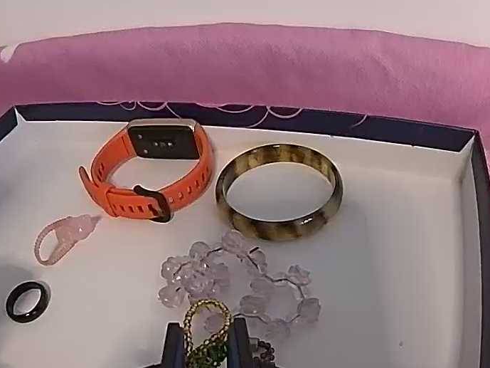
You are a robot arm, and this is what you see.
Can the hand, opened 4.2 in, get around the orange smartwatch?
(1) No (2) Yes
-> 2
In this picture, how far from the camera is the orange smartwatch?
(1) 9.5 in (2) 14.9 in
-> 1
